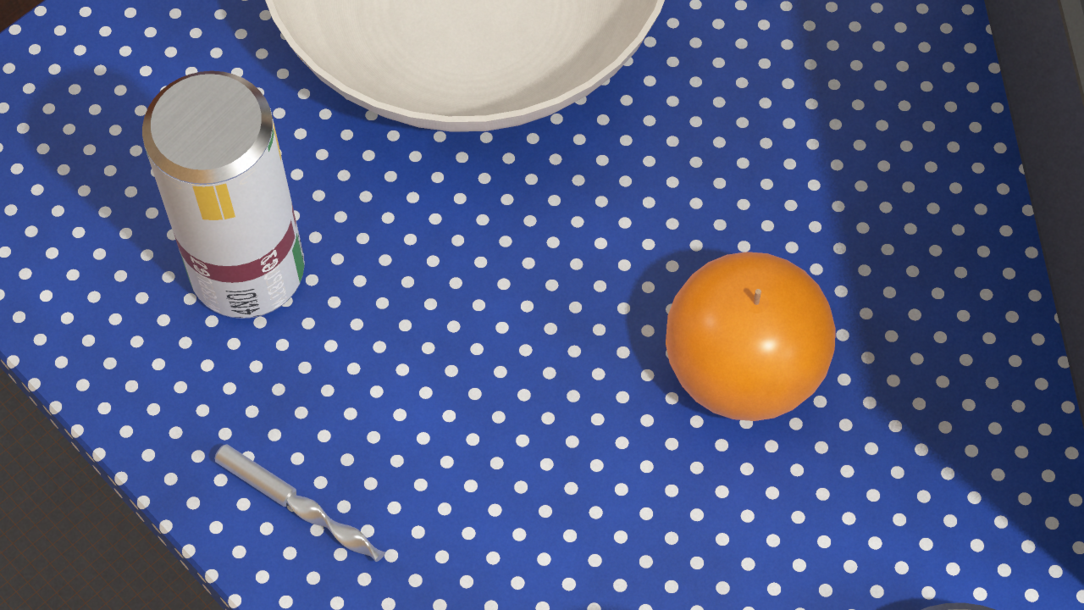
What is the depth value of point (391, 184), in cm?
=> 104.8
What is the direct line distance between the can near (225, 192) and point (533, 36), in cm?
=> 22.5
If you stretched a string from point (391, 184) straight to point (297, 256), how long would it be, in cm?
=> 6.8
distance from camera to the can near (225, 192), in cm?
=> 91.0
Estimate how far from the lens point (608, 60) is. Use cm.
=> 104.4
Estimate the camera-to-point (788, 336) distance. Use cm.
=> 94.2
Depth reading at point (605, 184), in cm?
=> 104.7
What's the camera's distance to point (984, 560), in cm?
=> 96.5
